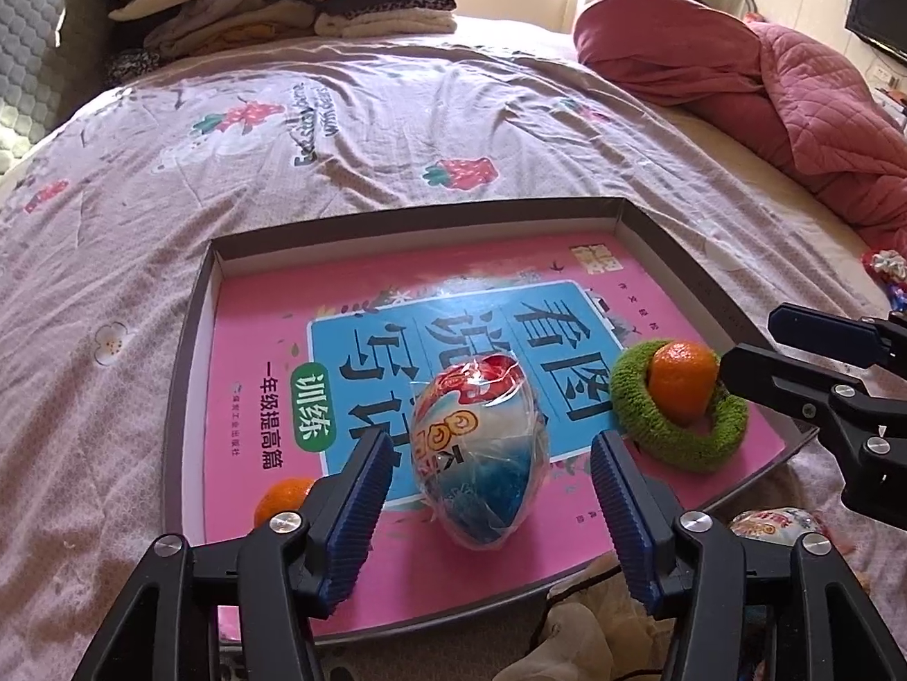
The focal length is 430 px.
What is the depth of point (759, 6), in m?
1.771
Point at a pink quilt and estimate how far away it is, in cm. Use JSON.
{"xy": [780, 88], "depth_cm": 57.5}
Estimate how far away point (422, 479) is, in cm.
13.6
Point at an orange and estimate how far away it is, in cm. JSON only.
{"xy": [684, 383], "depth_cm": 18.6}
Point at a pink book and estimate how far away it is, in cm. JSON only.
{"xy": [253, 338], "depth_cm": 21.0}
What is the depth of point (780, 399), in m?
0.121
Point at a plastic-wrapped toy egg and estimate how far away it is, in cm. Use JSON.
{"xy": [479, 452], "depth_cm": 12.9}
